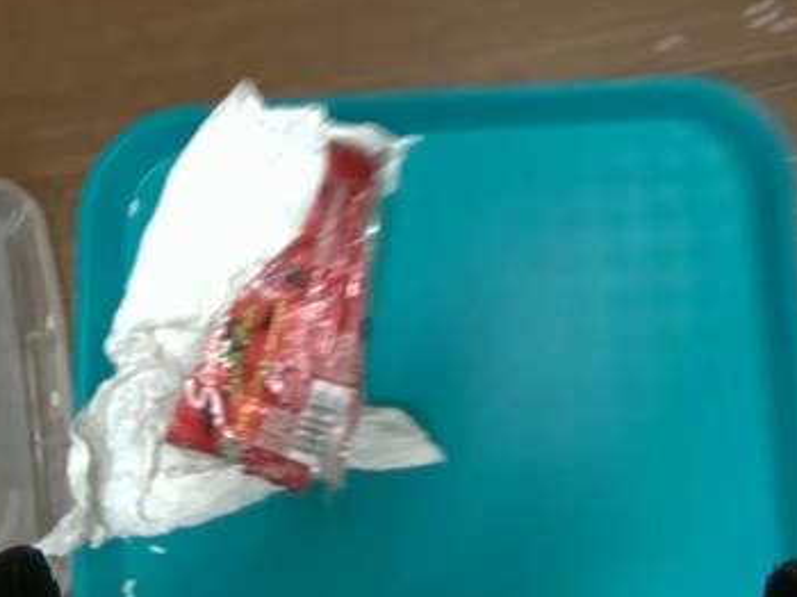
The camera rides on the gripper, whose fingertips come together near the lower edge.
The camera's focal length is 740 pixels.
In which direction and by how much should the end effector translate sideways to align with the red snack wrapper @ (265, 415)? Give it in meters. Positive means right.
=> -0.057
From this vantage point, how far off is the red snack wrapper? Give it in meters.
=> 0.287
